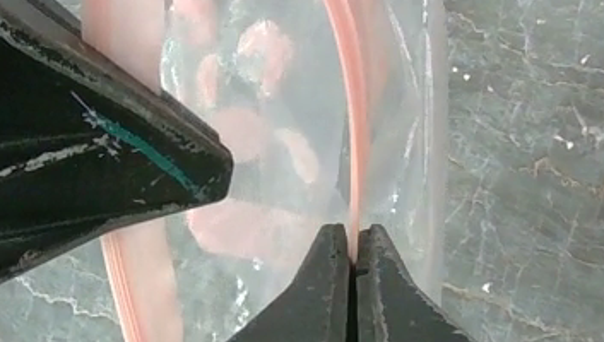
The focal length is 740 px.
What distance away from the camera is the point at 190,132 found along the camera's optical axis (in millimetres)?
154

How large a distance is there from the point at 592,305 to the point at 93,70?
0.24 meters

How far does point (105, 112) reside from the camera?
139mm

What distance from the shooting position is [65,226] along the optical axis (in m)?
0.15

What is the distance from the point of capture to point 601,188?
0.31 meters

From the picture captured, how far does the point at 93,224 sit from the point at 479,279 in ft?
0.69

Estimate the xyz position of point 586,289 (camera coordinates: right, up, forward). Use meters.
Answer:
(0.120, -0.050, 0.303)

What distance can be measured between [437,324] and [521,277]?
0.776 ft

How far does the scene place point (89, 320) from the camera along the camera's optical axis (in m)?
0.39

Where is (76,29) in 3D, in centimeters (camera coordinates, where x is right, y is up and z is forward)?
(-4.1, 2.6, 14.0)

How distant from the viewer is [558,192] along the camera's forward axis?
321mm

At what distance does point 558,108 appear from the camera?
334 millimetres

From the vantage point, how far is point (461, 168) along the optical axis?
1.120 feet

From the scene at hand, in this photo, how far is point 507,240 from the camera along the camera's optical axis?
322mm

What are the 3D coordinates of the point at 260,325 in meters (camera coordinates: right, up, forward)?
(-0.005, -0.019, 0.094)
